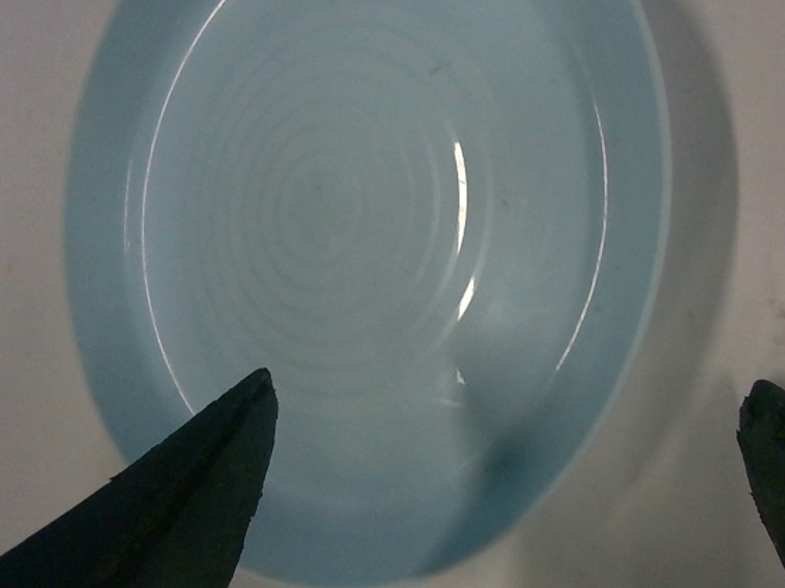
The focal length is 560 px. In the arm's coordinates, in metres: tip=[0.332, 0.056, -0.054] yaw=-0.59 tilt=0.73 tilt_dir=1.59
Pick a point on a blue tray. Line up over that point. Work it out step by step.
Blue tray: pixel (370, 240)
Going straight down, the gripper lands at: (544, 378)
Error right in the image: about -0.048 m
Error up in the image: about 0.032 m
Image right, in the arm's axes = (cos(yaw), sin(yaw)) = (cos(-0.59), sin(-0.59)) = (0.831, -0.556)
Image up, in the arm's axes = (-sin(yaw), cos(yaw)) = (0.556, 0.831)
Move = error right * image right + error up * image up = -0.048 * (0.831, -0.556) + 0.032 * (0.556, 0.831) = (-0.022, 0.053) m
Goal = tip + move = (0.332, 0.056) + (-0.022, 0.053) = (0.310, 0.109) m
Distance to move = sqrt((-0.022)^2 + 0.053^2) = 0.057 m
Already lined up (within 0.02 m)? 0.057 >= 0.02, so no
